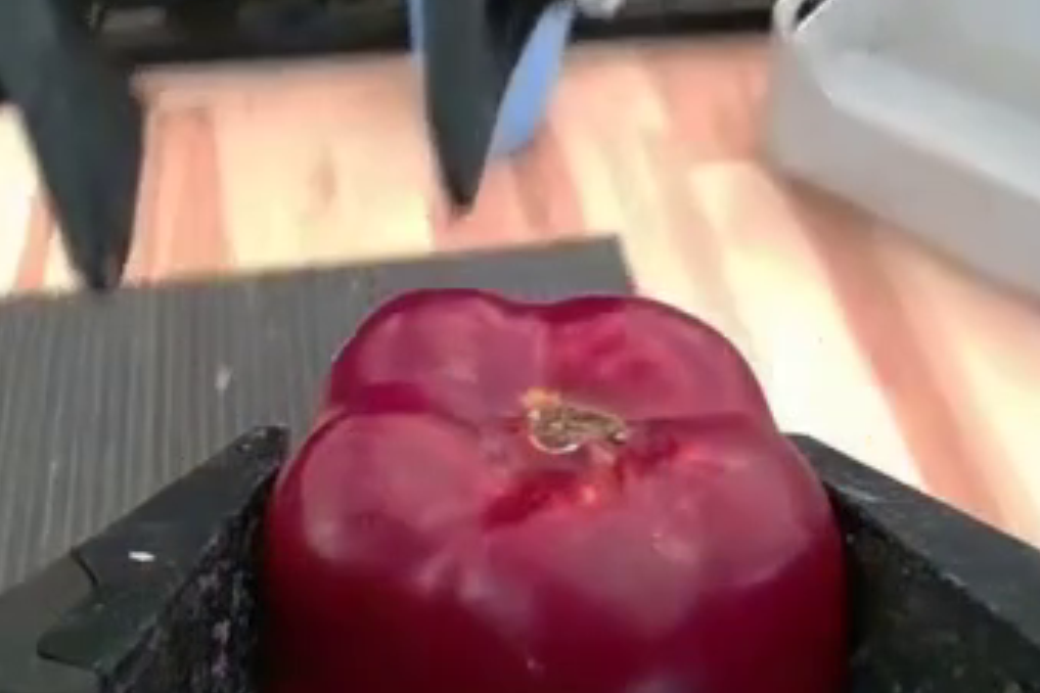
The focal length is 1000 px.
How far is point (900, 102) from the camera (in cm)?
54.0
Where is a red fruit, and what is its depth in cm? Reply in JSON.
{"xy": [556, 565], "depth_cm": 7.6}
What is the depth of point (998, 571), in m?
0.07
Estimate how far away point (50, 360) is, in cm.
42.2
